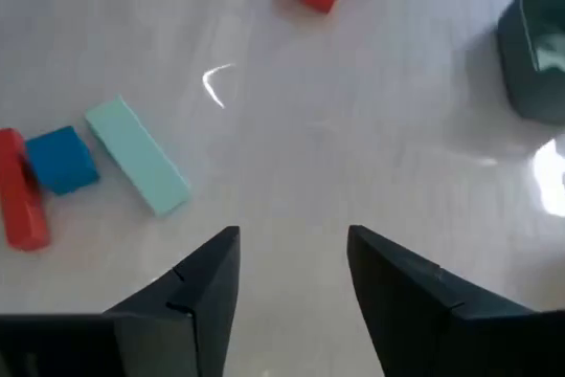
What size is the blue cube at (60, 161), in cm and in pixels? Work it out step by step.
True size ≈ 3.9 cm
Edge pixels: (50, 132), (72, 191)
Size in pixels = √((72 − 50)² + (191 − 132)²) = 63 px
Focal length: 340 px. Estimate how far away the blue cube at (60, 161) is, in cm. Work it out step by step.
Depth = focal length × true size ÷ size in pixels = 340 × 3.9 ÷ 63 = 21.0 cm
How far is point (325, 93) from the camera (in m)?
0.293
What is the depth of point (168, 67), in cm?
27.2
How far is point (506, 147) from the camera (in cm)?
31.3
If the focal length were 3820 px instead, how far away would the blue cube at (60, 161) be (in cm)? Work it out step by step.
Depth = focal length × true size ÷ size in pixels = 3820 × 3.9 ÷ 63 = 236.5 cm
